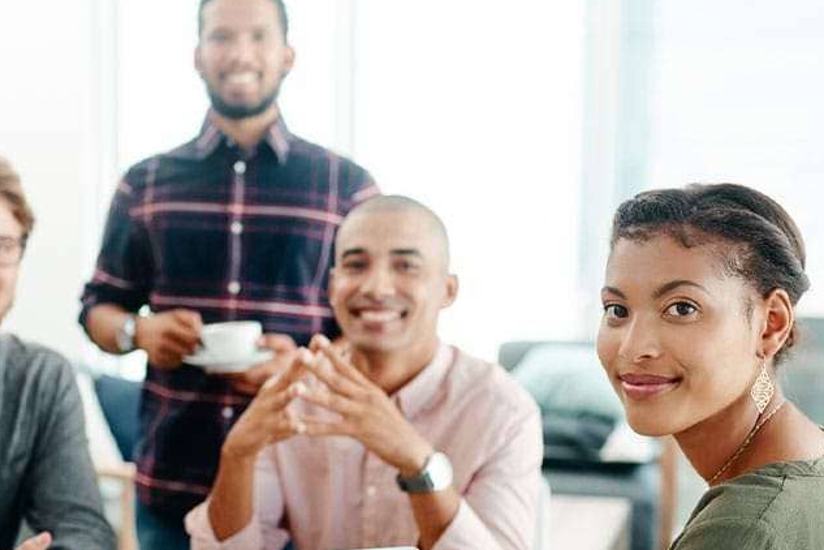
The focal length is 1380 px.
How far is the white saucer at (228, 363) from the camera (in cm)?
250.0
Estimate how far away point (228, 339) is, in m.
2.486
